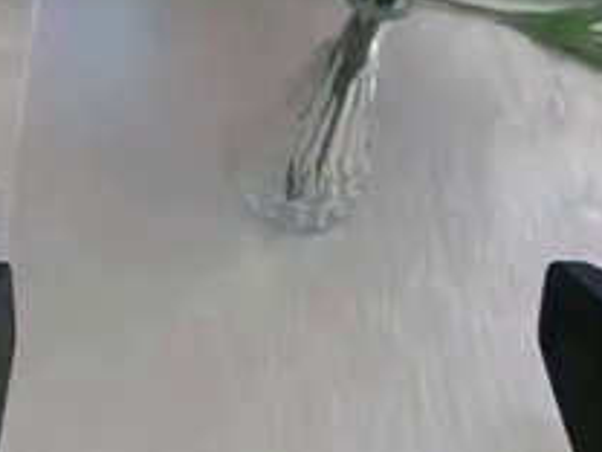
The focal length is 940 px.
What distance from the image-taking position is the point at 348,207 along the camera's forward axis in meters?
0.539

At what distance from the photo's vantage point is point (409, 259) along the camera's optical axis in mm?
531

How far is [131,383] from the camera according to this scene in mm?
439

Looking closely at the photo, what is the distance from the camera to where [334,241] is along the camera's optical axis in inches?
20.59

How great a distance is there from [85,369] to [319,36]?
292mm

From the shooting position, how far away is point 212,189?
0.521 metres

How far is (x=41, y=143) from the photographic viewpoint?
1.656ft

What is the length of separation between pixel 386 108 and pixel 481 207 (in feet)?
0.287

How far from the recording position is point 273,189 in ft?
1.742

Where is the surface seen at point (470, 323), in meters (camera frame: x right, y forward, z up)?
(0.088, 0.516, -0.050)

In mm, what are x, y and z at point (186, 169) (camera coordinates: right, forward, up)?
(-65, 525, 32)

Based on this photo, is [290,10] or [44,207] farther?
[290,10]

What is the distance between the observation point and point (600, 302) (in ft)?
0.325

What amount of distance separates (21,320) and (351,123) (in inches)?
7.41

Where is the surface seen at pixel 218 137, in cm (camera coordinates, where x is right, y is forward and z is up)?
(-4.9, 54.5, 5.2)

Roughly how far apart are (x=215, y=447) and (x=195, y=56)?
0.834 ft

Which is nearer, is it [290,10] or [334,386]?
[334,386]

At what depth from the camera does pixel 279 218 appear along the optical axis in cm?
52.1

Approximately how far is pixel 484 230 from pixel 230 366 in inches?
7.23

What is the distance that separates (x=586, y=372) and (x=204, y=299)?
38.3cm

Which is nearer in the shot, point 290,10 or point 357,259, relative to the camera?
point 357,259
